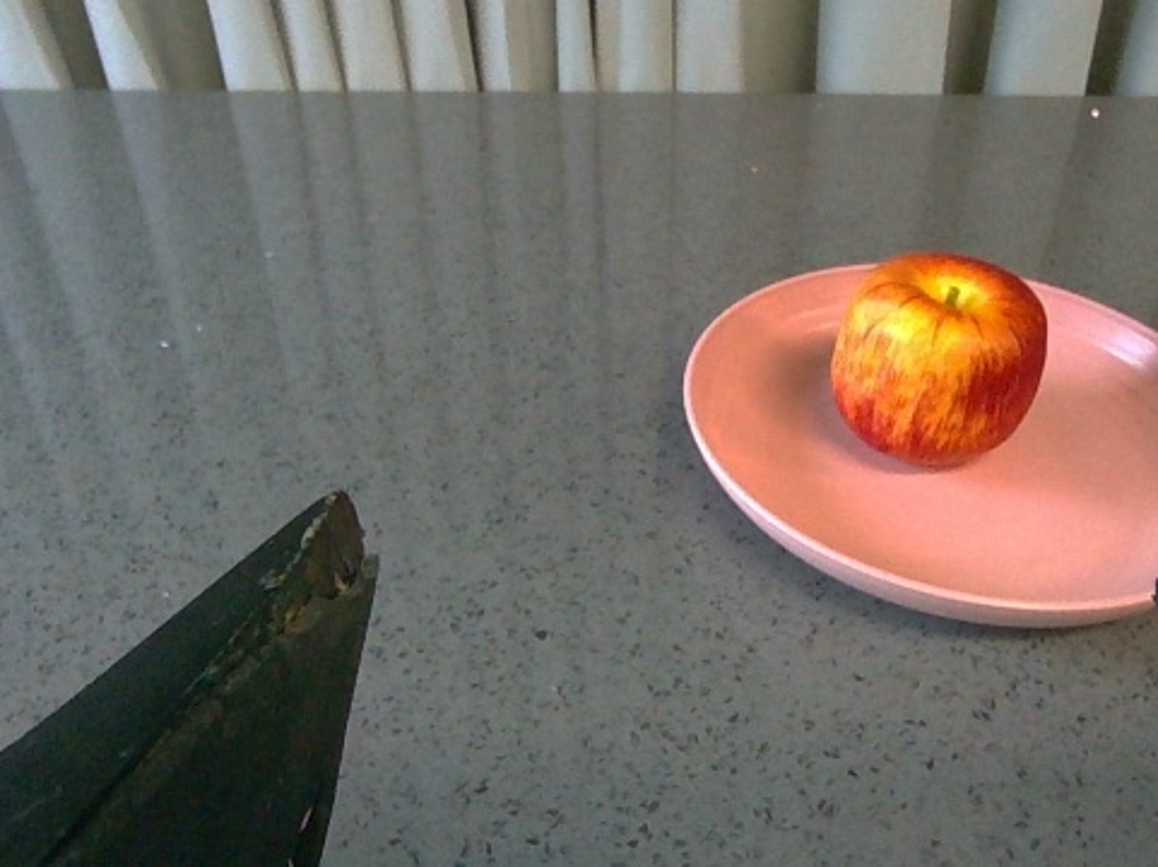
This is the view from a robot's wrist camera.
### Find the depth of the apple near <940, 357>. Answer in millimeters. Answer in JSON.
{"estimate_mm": 302}

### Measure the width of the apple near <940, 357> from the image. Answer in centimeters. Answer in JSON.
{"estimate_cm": 6.7}

